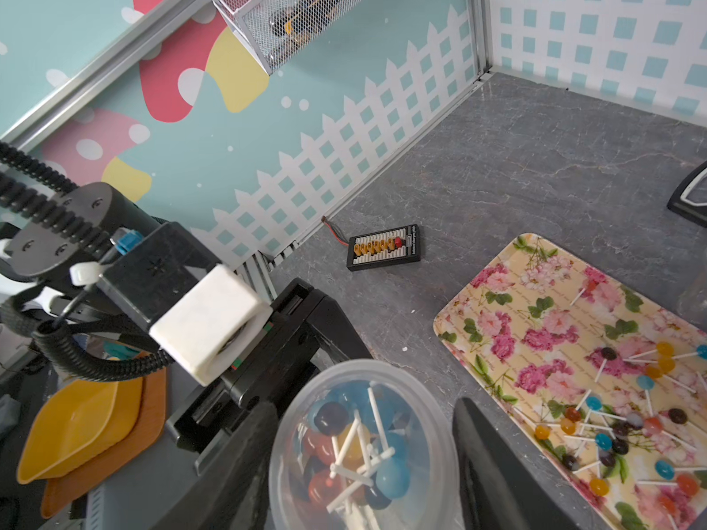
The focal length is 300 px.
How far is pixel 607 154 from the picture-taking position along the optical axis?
478 mm

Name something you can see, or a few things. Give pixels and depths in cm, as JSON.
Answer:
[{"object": "loose candies", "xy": [623, 426], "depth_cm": 31.7}, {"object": "flowered tray", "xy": [518, 321], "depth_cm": 41.5}]

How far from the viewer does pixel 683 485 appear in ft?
0.927

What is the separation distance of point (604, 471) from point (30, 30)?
85.3 centimetres

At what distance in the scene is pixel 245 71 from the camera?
53.2 cm

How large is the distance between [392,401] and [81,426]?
3.032ft

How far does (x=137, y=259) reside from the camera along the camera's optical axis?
0.339 feet

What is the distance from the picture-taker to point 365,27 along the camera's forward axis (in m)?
0.584

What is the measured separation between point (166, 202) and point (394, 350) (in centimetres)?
50.9

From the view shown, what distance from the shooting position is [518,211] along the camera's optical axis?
500 mm

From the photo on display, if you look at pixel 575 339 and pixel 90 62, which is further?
pixel 90 62

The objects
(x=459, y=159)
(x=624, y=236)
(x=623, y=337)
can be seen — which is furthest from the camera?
(x=459, y=159)

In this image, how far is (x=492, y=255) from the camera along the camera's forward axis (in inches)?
19.01

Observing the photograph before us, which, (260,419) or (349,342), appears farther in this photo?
(349,342)

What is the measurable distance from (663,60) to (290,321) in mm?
699

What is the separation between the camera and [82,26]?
414mm

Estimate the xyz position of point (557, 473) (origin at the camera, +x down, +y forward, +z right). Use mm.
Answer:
(216, 330, 228)

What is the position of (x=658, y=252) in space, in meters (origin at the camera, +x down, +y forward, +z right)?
(-0.016, 0.385, 0.409)
